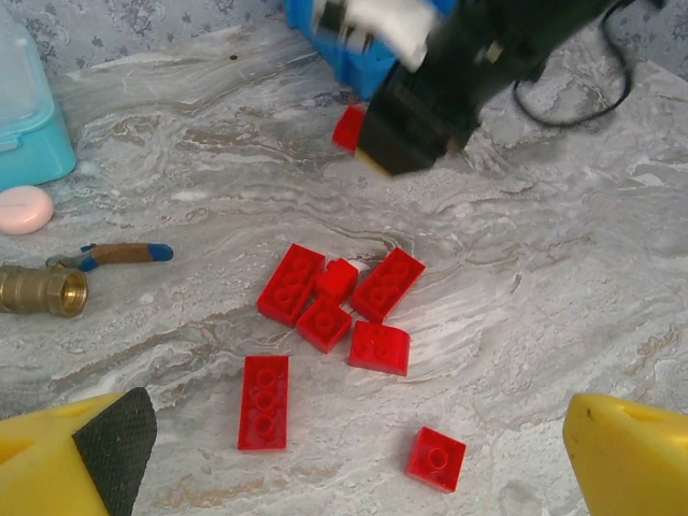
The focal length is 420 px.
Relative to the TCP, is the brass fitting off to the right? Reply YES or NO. NO
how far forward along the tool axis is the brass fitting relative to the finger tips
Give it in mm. approx. 201 millimeters
